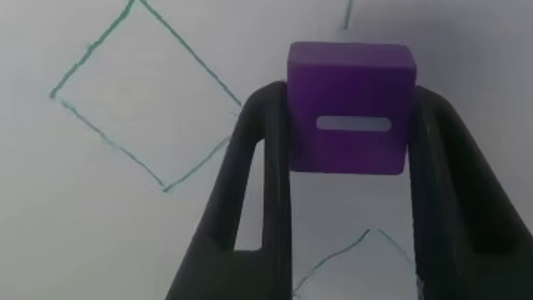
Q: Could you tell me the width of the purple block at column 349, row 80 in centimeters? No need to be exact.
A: 3 centimetres.
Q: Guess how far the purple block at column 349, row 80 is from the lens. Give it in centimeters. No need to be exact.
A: 11 centimetres.
